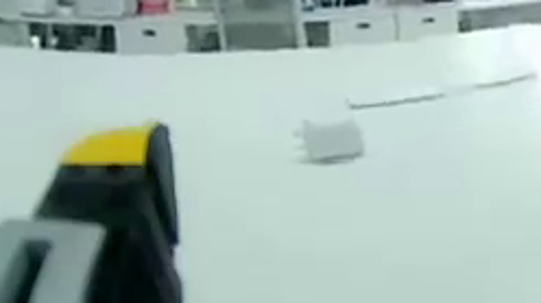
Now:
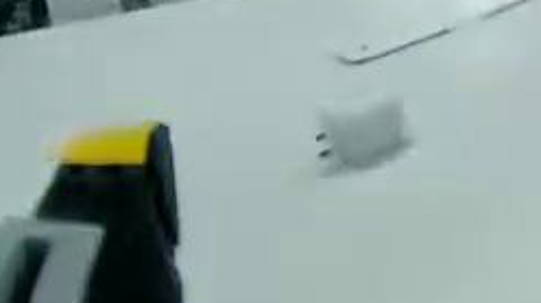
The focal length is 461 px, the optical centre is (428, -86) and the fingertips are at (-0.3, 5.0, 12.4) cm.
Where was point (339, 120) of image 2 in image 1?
[314, 124]
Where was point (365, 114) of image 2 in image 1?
[334, 123]
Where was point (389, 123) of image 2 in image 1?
[352, 135]
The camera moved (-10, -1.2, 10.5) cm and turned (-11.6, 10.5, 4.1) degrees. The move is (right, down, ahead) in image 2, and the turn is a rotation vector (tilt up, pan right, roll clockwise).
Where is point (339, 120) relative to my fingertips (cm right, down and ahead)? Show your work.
Match in image 1: (314, 124)
Lens distortion: large, but it has little effect on this depth
Without the rotation = (314, 124) rotated by (11.6, -10.5, -4.1) degrees = (243, 39)
Parallax in x = 243 - 339 = -96 px
Pixels from centre = 243 - 428 = -185 px
Depth = (focal length * move right - pixels from centre * move ahead) / parallax = (461 * (-10) - (-185) * 10.5) / (-96) = (-4610 - (-1942.5)) / (-96) = -2667.5 / (-96) = 27.8 cm
Right of the camera ~ -5.9 cm
Down from the camera ~ 13.6 cm
Offset = (right, down, depth) - fingertips = (-5.9, 13.6, 27.8) - (-0.3, 5.0, 12.4) = (-5.6, 8.6, 15.4) cm
Is that point where the fingertips would close? no
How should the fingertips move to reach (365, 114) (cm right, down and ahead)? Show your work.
Match in image 1: (334, 123)
Lens distortion: large, but it has little effect on this depth
Without the rotation = (334, 123) rotated by (11.6, -10.5, -4.1) degrees = (263, 35)
Parallax in x = 263 - 365 = -102 px
Pixels from centre = 263 - 428 = -165 px
Depth = (focal length * move right - pixels from centre * move ahead) / parallax = (461 * (-10) - (-165) * 10.5) / (-102) = (-4610 - (-1732.5)) / (-102) = -2877.5 / (-102) = 28.2 cm
Right of the camera ~ -4.2 cm
Down from the camera ~ 13.2 cm
Offset = (right, down, depth) - fingertips = (-4.2, 13.2, 28.2) - (-0.3, 5.0, 12.4) = (-3.9, 8.2, 15.8) cm
Is that point where the fingertips would close? no
